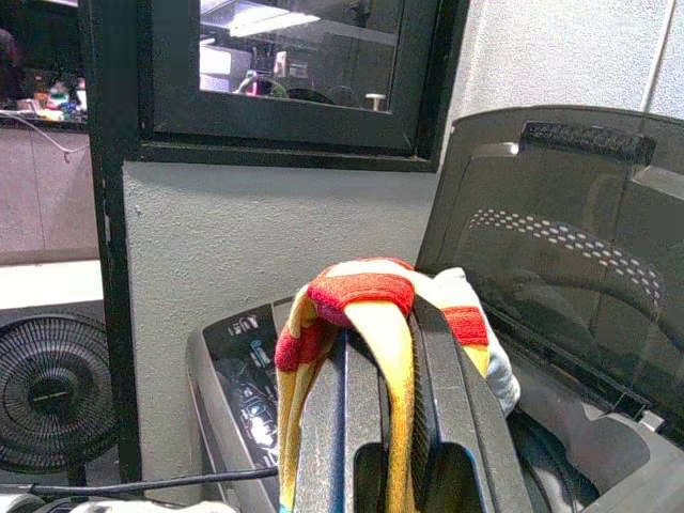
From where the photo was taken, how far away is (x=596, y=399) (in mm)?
494

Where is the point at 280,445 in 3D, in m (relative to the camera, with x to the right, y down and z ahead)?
(-0.015, 0.047, 0.105)

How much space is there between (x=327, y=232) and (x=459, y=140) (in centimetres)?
27.4

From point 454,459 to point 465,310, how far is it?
0.173ft

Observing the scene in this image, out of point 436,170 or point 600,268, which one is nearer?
point 600,268

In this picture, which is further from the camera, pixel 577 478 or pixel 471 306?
pixel 577 478

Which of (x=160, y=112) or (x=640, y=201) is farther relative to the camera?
(x=160, y=112)

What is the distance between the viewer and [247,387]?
1.622ft

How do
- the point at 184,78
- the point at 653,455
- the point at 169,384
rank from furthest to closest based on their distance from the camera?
the point at 169,384, the point at 184,78, the point at 653,455

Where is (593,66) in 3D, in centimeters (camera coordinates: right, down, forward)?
(39.1, -28.4, 67.2)

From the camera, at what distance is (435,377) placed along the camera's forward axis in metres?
0.07

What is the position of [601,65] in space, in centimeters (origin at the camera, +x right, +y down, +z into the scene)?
(39.6, -28.1, 66.2)

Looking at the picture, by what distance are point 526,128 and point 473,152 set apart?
0.10m

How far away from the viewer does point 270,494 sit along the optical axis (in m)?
0.38

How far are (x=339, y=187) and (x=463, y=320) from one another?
67.7cm

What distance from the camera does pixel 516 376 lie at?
57.4 cm

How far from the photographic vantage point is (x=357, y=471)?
0.210ft

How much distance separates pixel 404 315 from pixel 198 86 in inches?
24.36

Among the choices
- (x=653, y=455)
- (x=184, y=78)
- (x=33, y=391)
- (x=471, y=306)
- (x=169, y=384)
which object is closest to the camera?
(x=471, y=306)

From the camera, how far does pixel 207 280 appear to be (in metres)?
0.71

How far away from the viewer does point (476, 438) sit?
0.07 meters

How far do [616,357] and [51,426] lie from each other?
1.11 m

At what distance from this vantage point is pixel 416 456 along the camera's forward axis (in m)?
0.07
